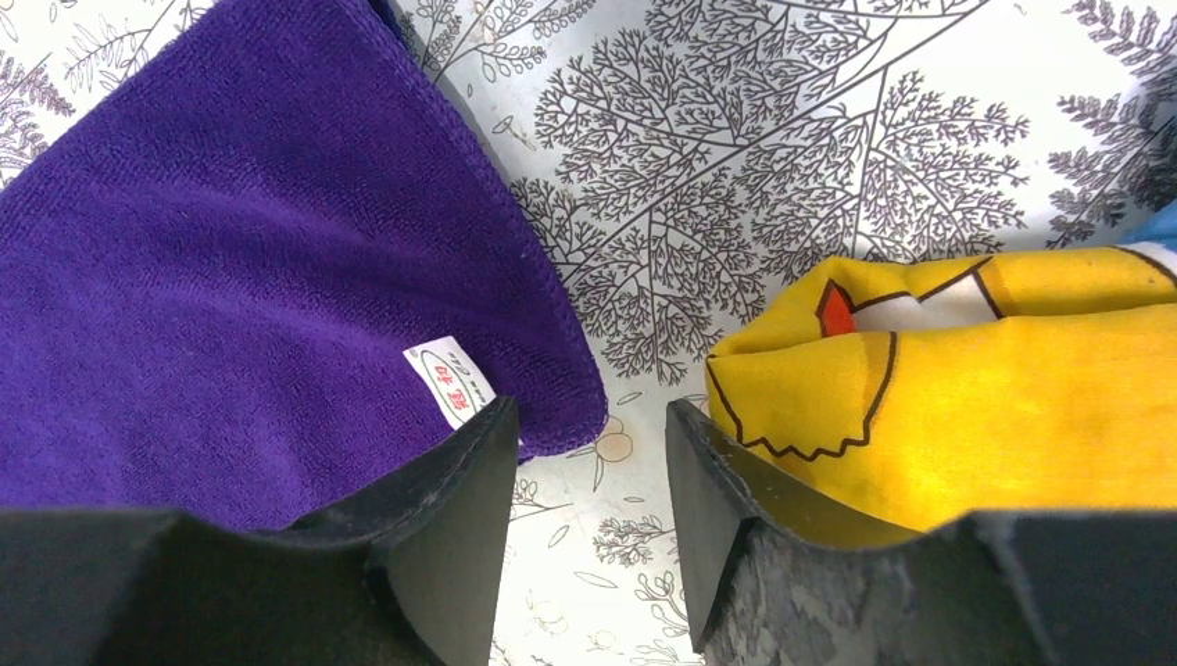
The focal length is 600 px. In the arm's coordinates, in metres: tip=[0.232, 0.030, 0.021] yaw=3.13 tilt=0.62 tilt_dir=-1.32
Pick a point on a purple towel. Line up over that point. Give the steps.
Purple towel: pixel (263, 229)
Going straight down, the gripper lands at: (600, 390)
Gap right in the picture ≈ -0.091 m
Gap up in the picture ≈ 0.042 m
Picture right, in the arm's axes = (cos(yaw), sin(yaw)) = (cos(3.13), sin(3.13)) = (-1.000, 0.012)
Picture up, in the arm's axes = (-sin(yaw), cos(yaw)) = (-0.012, -1.000)
Move = gap right × picture right + gap up × picture up = -0.091 × (-1.000, 0.012) + 0.042 × (-0.012, -1.000) = (0.090, -0.043) m
Goal = tip + move = (0.232, 0.030) + (0.090, -0.043) = (0.322, -0.013) m
Length of the move = √(0.090² + (-0.043)²) = 0.100 m
Lined up before moving (within 0.02 m)? 0.100 ≥ 0.02, so no
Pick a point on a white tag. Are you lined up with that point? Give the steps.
White tag: pixel (460, 387)
Going straight down, the gripper lands at: (600, 390)
Gap right in the picture ≈ -0.036 m
Gap up in the picture ≈ 0.002 m
Picture right, in the arm's axes = (cos(yaw), sin(yaw)) = (cos(3.13), sin(3.13)) = (-1.000, 0.012)
Picture up, in the arm's axes = (-sin(yaw), cos(yaw)) = (-0.012, -1.000)
Move = gap right × picture right + gap up × picture up = -0.036 × (-1.000, 0.012) + 0.002 × (-0.012, -1.000) = (0.036, -0.002) m
Goal = tip + move = (0.232, 0.030) + (0.036, -0.002) = (0.268, 0.028) m
Length of the move = √(0.036² + (-0.002)²) = 0.036 m
Lined up (within 0.02 m)? 0.036 ≥ 0.02, so no
